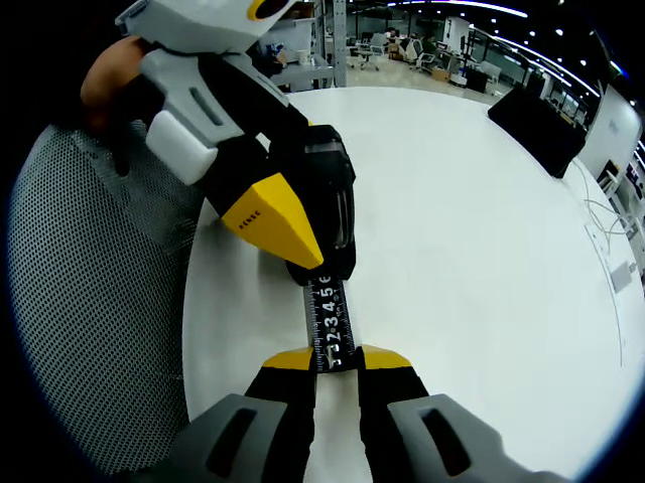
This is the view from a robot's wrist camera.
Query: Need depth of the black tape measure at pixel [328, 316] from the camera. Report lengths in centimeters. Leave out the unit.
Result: 12.4
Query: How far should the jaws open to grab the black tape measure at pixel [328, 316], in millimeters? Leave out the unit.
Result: 23
